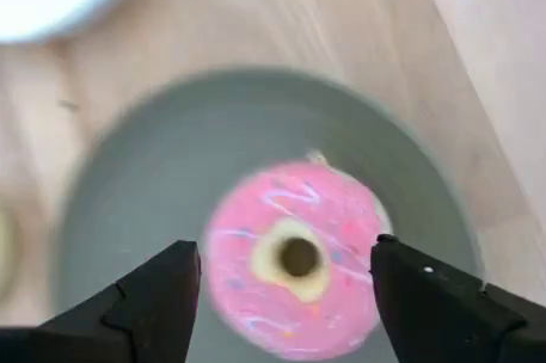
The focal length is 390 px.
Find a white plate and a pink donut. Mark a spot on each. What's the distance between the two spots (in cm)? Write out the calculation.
White plate: pixel (2, 4), depth ≈ 22.0 cm
Pink donut: pixel (302, 194), depth ≈ 15.3 cm
Difference across the image ≈ 19.4 cm
Depth difference = 22.0 - 15.3 = 6.7 cm
Distance = √(difference across the image² + depth difference²) = √(19.4² + 6.7²) = 20.5 cm
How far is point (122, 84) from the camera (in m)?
0.21
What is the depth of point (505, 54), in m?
0.16
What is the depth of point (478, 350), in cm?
6.1
